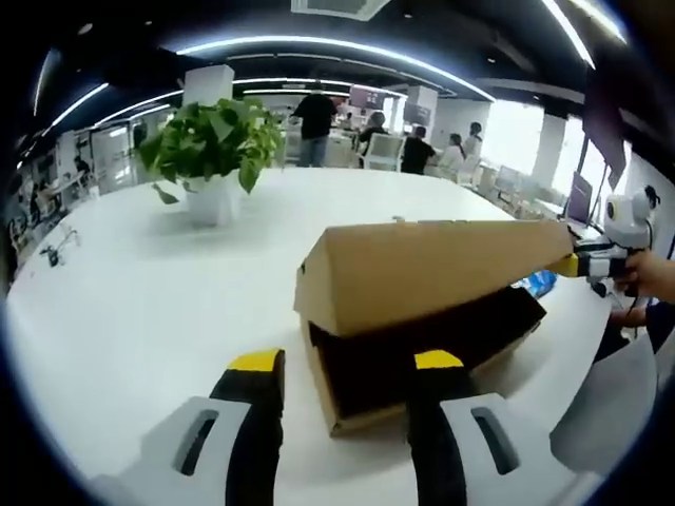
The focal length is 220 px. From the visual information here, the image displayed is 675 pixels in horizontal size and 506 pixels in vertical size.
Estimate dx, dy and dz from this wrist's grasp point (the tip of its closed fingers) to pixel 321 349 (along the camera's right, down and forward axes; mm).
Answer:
(-17, 28, 40)

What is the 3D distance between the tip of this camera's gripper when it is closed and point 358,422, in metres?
0.09

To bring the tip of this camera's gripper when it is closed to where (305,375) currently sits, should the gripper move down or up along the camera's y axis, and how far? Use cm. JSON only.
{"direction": "down", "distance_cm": 8.9}

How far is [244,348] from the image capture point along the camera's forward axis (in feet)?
0.77

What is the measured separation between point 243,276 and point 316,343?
22.5cm

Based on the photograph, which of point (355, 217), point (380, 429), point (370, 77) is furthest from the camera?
point (370, 77)

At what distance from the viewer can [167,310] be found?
0.816 ft

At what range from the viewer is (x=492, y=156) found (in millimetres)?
4233

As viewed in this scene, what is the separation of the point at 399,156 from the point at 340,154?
2.725ft

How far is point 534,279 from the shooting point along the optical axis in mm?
359

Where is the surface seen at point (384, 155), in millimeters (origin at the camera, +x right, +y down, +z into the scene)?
(481, -1194, 2578)

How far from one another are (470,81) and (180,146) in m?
5.70

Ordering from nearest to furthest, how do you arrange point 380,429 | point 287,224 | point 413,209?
point 380,429
point 287,224
point 413,209

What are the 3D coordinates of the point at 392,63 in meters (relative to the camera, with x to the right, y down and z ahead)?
(1.093, -4.359, 3.733)

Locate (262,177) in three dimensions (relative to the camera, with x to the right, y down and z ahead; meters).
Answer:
(-0.338, -0.297, 0.822)

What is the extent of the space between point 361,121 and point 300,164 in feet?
4.26

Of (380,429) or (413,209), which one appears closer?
(380,429)

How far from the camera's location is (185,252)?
371 mm

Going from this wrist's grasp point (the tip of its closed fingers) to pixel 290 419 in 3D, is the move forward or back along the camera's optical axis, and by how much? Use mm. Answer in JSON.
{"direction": "forward", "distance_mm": 47}

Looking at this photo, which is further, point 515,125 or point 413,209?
point 515,125

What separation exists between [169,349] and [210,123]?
377 mm

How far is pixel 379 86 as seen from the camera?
5401 mm

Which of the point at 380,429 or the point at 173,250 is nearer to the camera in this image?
the point at 380,429

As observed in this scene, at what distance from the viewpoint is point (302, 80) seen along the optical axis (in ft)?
16.05

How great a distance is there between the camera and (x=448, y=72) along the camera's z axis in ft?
10.52

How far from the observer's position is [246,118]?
358 millimetres

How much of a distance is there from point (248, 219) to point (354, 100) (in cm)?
315.6
